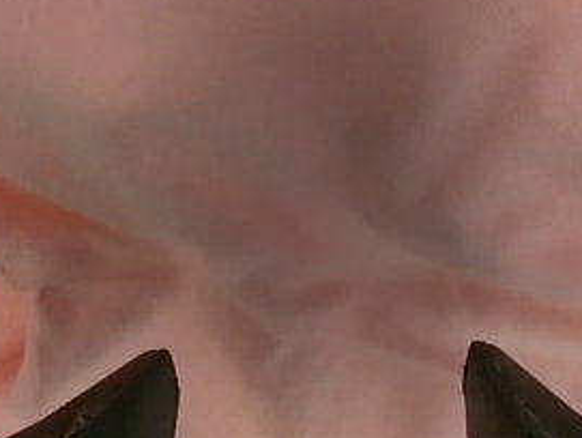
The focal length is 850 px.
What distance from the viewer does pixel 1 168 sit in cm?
14.7

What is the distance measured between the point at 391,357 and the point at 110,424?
0.243ft

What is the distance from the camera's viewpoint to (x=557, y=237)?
14.8 centimetres

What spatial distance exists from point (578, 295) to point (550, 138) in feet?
0.112

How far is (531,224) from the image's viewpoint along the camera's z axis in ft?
0.483

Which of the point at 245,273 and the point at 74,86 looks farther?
the point at 245,273

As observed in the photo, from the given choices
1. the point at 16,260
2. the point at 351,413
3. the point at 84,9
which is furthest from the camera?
the point at 351,413

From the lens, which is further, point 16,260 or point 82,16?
point 16,260

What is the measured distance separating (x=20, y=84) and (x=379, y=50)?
0.056m

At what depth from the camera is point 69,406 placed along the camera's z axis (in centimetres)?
11.4

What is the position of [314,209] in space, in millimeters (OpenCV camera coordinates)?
(4, -2, 151)

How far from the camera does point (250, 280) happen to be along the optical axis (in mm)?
160

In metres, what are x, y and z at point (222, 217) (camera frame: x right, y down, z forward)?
(-0.012, 0.000, 0.152)

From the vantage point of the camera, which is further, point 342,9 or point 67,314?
point 67,314

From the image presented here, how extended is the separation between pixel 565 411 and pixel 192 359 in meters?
0.080

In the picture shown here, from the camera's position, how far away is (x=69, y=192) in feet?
0.493

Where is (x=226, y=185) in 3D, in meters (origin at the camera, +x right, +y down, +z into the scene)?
(-0.011, -0.006, 0.147)

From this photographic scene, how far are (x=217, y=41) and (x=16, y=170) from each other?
0.043 m

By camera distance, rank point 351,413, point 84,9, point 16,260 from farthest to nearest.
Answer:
point 351,413 → point 16,260 → point 84,9

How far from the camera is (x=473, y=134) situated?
140 mm

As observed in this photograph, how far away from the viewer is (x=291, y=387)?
17.1 centimetres

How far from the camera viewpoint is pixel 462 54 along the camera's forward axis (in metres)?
0.133

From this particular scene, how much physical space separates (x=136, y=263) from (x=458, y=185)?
0.198 feet
